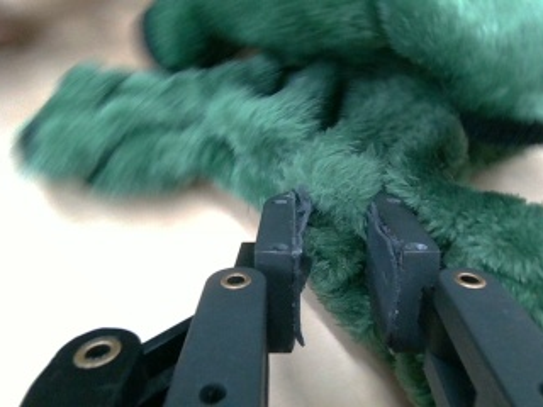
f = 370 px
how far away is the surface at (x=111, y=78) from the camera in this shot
131 mm.

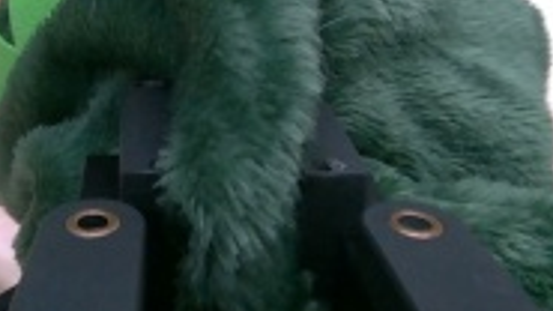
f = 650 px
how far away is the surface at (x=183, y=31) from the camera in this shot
91 mm.

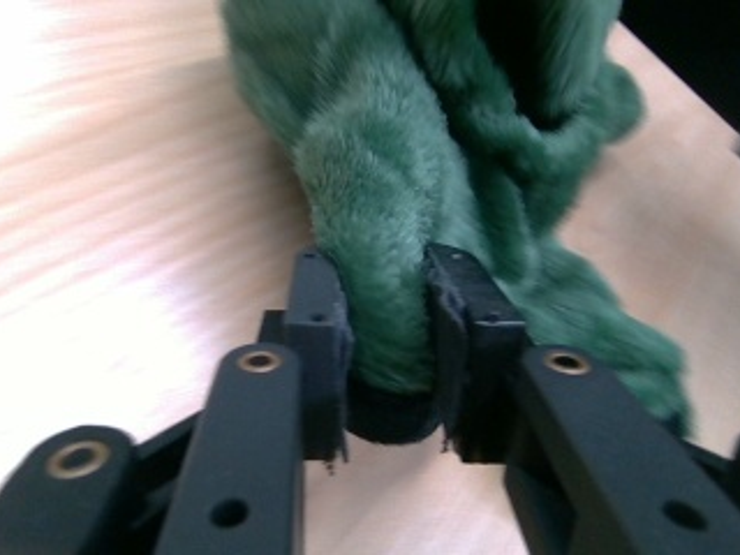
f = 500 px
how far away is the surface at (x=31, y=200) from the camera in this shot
117 mm.

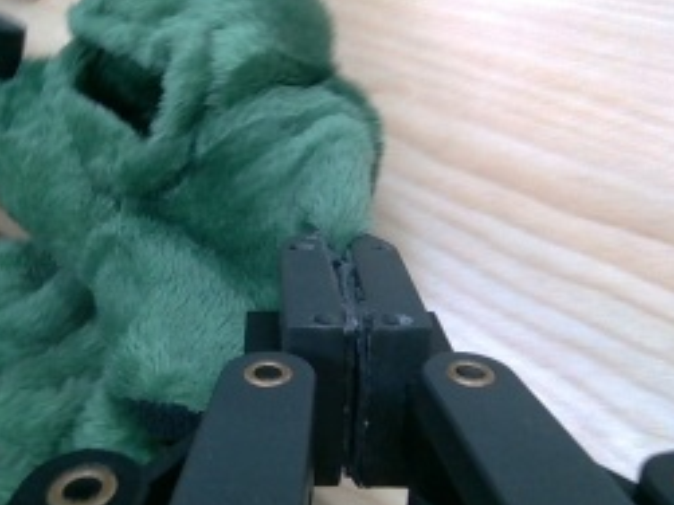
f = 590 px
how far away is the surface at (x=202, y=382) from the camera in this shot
110 mm.

